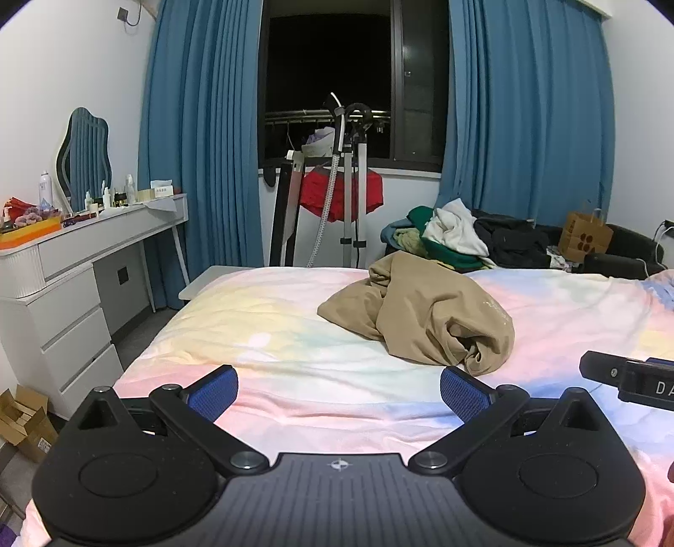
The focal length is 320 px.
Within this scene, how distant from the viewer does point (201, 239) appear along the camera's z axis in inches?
71.80

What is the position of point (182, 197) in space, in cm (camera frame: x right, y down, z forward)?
(-93.6, -56.7, 162.8)

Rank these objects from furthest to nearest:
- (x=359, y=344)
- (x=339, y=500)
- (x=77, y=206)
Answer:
(x=77, y=206)
(x=359, y=344)
(x=339, y=500)

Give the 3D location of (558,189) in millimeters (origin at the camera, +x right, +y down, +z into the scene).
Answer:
(1388, -672, 1593)

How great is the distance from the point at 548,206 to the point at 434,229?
3.170 feet

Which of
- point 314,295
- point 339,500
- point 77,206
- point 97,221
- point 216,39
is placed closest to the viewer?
point 339,500

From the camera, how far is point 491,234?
1.32 m

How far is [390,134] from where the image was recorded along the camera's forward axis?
1.81 metres

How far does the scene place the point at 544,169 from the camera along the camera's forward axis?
1554 millimetres

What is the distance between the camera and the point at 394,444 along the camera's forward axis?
0.922 ft

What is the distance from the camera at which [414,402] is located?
343 millimetres

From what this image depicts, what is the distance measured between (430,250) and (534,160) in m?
1.01

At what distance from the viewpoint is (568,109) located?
4.500 ft

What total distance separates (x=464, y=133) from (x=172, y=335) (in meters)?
1.70

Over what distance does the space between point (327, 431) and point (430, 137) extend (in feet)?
6.37

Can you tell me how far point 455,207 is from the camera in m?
1.46

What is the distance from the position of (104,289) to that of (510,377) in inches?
75.82

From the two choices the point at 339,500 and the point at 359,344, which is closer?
the point at 339,500

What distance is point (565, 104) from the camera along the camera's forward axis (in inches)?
53.52

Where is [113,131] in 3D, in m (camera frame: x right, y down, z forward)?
(-1.339, -0.958, 1.303)

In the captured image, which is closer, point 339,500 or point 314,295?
point 339,500

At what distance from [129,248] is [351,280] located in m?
1.71
